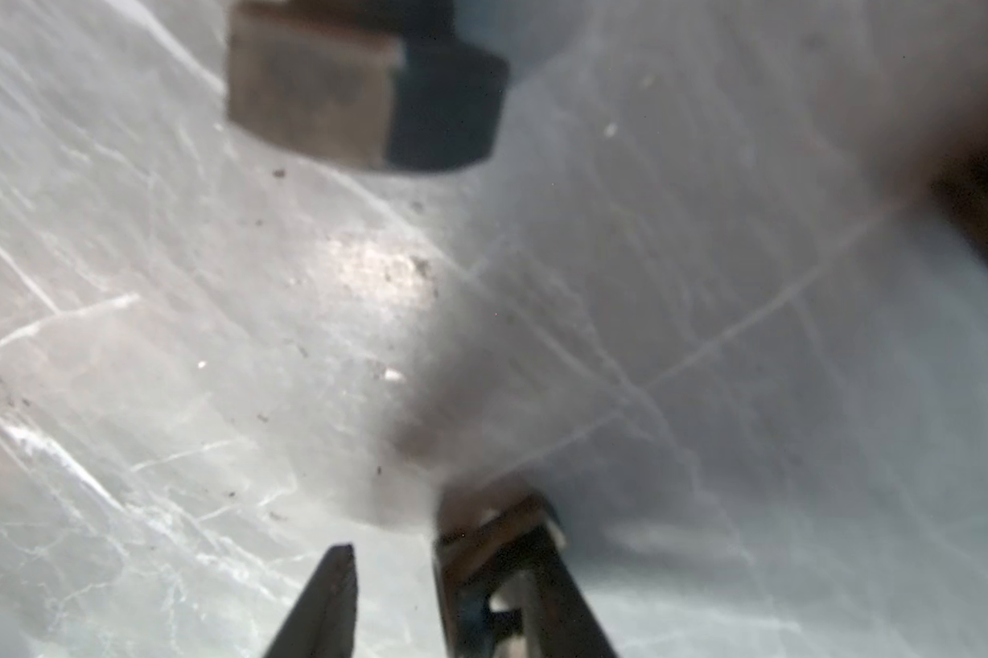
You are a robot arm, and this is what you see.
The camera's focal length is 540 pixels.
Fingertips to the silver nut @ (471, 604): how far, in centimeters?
0.6 cm.
